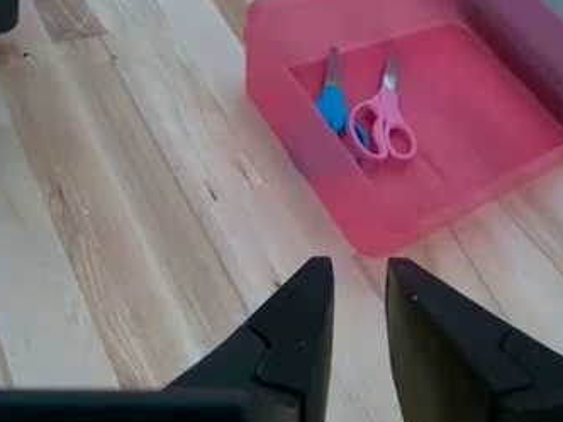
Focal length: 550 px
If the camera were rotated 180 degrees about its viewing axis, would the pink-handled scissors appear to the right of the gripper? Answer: No
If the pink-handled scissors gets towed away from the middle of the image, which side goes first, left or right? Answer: Right
